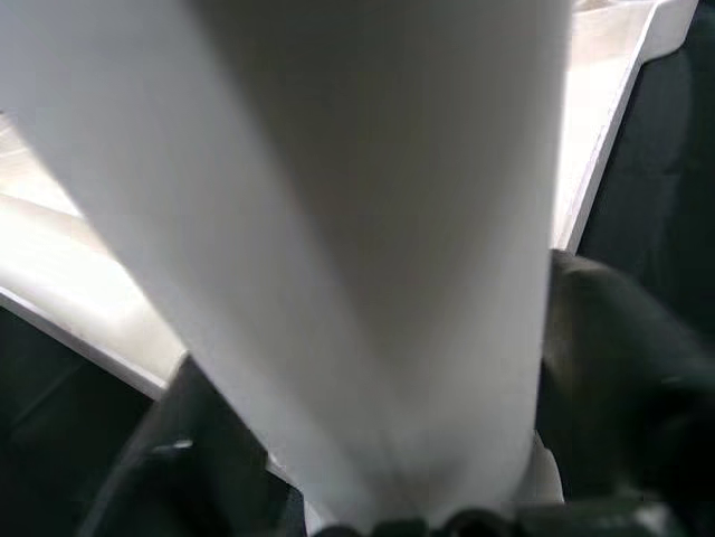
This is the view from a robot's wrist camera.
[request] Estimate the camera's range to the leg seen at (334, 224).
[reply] 1.9 inches
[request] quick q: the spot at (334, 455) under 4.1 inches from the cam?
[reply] yes
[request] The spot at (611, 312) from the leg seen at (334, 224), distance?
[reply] 1.7 inches
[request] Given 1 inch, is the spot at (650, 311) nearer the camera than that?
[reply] no
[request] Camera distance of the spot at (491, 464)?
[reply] 2.6 inches
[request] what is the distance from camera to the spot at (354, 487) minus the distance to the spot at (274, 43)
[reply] 1.0 inches
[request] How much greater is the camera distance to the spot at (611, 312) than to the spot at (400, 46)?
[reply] 0.9 inches
